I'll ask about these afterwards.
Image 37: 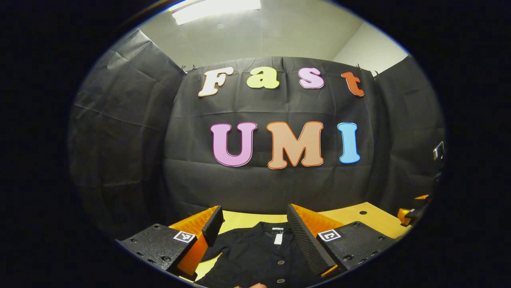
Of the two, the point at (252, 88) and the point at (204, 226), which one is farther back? The point at (252, 88), by depth.
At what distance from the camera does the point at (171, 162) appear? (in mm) I'd say 755 millimetres.
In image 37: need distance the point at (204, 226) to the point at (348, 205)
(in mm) Just about 867 millimetres.
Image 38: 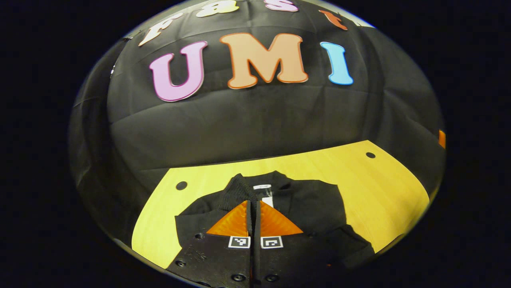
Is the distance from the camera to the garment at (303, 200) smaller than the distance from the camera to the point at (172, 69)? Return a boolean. True
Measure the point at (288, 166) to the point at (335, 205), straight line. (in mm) Best guess: 244 millimetres.
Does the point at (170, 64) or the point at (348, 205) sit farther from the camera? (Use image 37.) That's the point at (170, 64).
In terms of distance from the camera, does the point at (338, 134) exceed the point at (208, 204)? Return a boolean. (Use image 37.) False
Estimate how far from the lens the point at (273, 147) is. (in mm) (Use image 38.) Somewhere near 530 millimetres.
